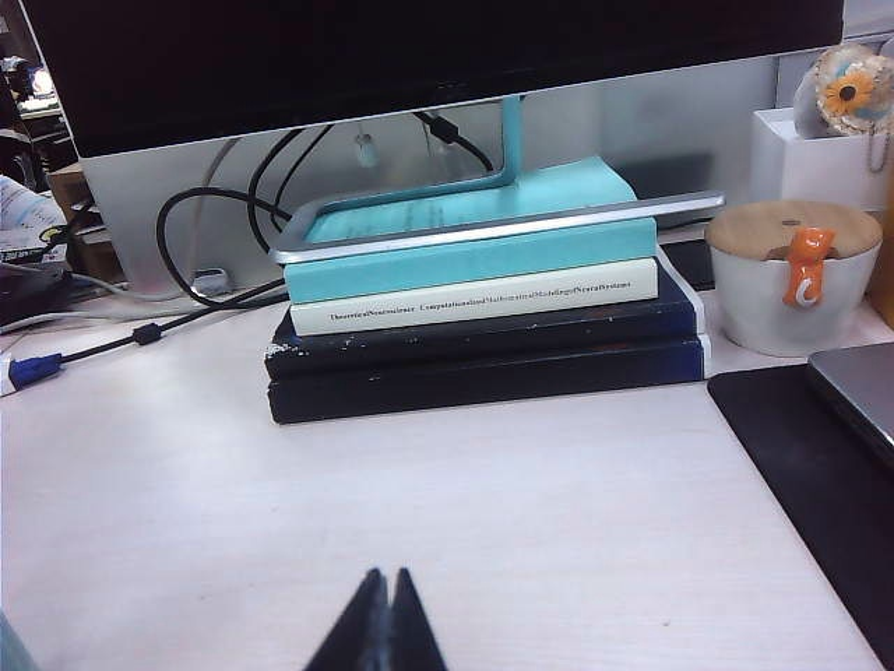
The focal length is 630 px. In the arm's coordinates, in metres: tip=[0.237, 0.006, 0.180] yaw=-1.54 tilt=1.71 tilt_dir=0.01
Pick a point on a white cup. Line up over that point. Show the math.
White cup: pixel (755, 308)
Going straight down, the gripper lands: below the picture
Gap right in the picture: about 0.185 m
Gap up in the picture: about 0.317 m
Picture right, in the arm's axes = (cos(yaw), sin(yaw)) = (cos(-1.54), sin(-1.54)) = (0.031, -1.000)
Picture up, in the arm's axes = (-sin(yaw), cos(yaw)) = (1.000, 0.031)
Move = gap right * picture right + gap up * picture up = 0.185 * (0.031, -1.000) + 0.317 * (1.000, 0.031) = (0.323, -0.175) m
Target = tip + move = (0.237, 0.006) + (0.323, -0.175) = (0.560, -0.169) m
Length of the move = sqrt(0.323^2 + (-0.175)^2) = 0.367 m
Lined up before moving (within 0.02 m)? 0.367 >= 0.02, so no
